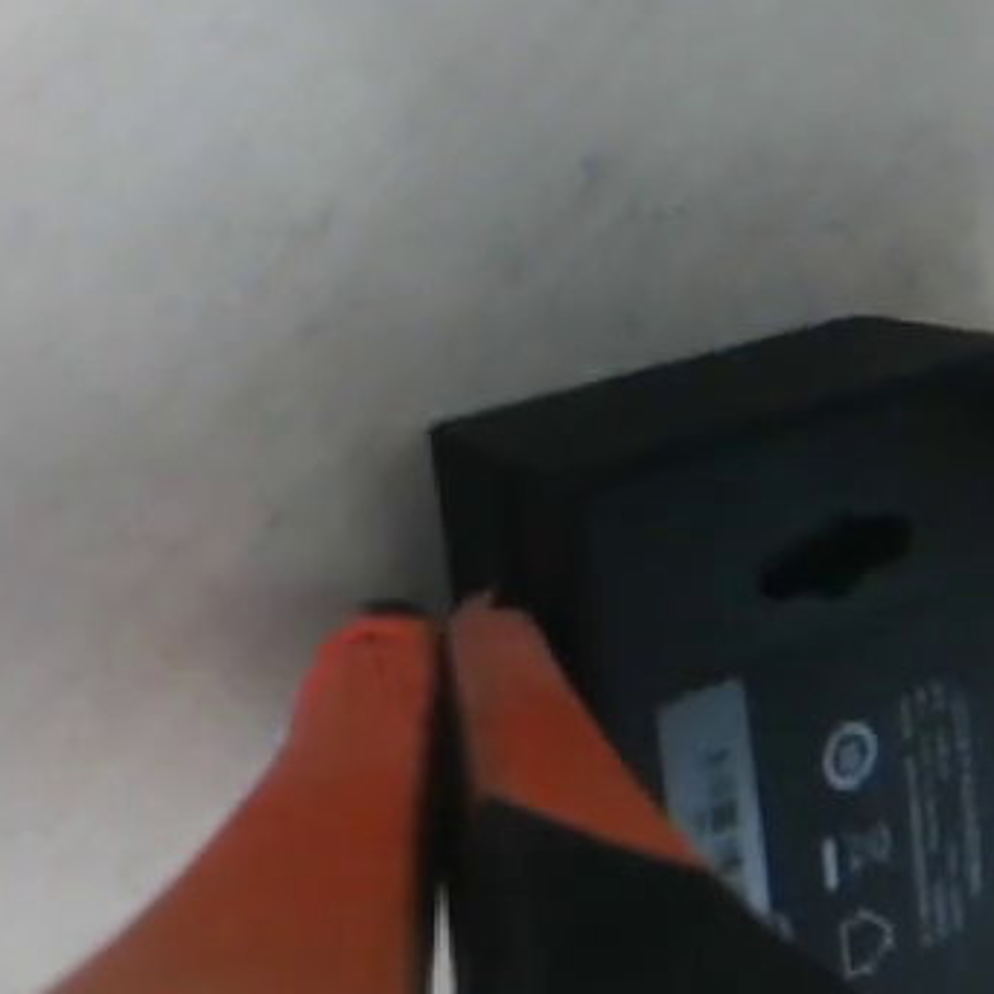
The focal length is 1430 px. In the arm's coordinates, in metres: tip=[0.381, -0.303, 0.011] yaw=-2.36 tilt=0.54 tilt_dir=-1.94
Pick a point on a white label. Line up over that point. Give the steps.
White label: pixel (709, 773)
Spot straight below the gripper: (389, 660)
Error right in the picture: about 0.017 m
Error up in the picture: about -0.004 m
Picture right, in the arm's axes = (cos(yaw), sin(yaw)) = (cos(-2.36), sin(-2.36)) = (-0.710, -0.704)
Picture up, in the arm's axes = (-sin(yaw), cos(yaw)) = (0.704, -0.710)
Move = error right * picture right + error up * picture up = 0.017 * (-0.710, -0.704) + (-0.004) * (0.704, -0.710) = (-0.015, -0.009) m
New position = tip + move = (0.381, -0.303) + (-0.015, -0.009) = (0.366, -0.312) m
Distance to move = sqrt((-0.015)^2 + (-0.009)^2) = 0.017 m
Already lined up (within 0.02 m)? 0.017 < 0.02, so yes
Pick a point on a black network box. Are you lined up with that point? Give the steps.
Black network box: pixel (773, 546)
Spot straight below the gripper: (389, 660)
Error right in the picture: about 0.023 m
Error up in the picture: about 0.014 m
Picture right, in the arm's axes = (cos(yaw), sin(yaw)) = (cos(-2.36), sin(-2.36)) = (-0.710, -0.704)
Picture up, in the arm's axes = (-sin(yaw), cos(yaw)) = (0.704, -0.710)
Move = error right * picture right + error up * picture up = 0.023 * (-0.710, -0.704) + 0.014 * (0.704, -0.710) = (-0.006, -0.026) m
New position = tip + move = (0.381, -0.303) + (-0.006, -0.026) = (0.375, -0.329) m
Distance to move = sqrt((-0.006)^2 + (-0.026)^2) = 0.027 m
Lined up (within 0.02 m)? 0.027 >= 0.02, so no
